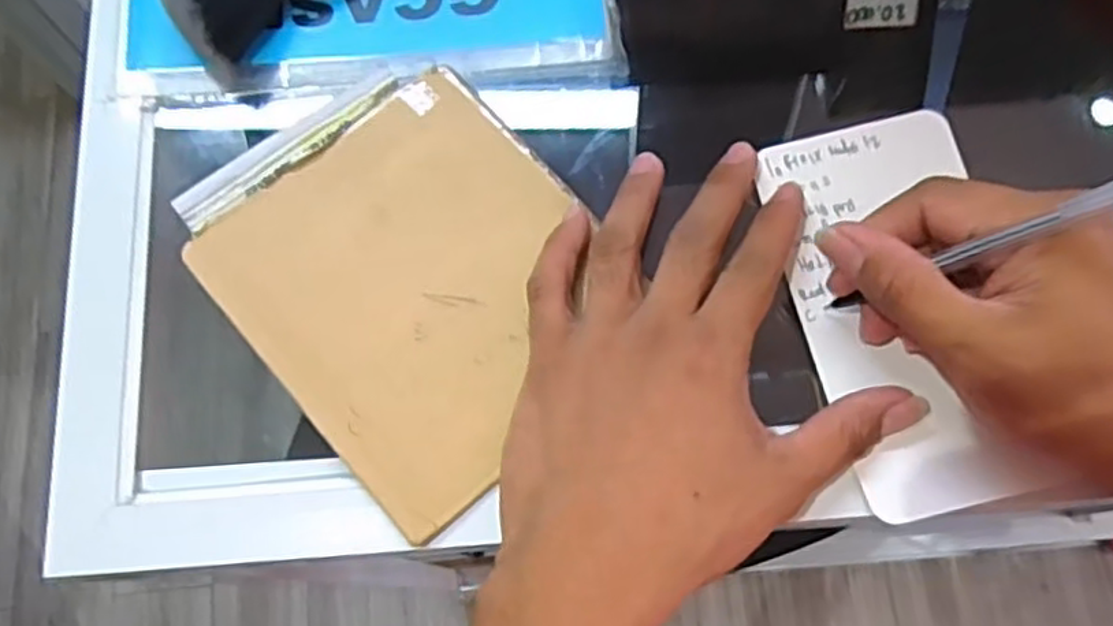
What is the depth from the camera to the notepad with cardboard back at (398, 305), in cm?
34.1
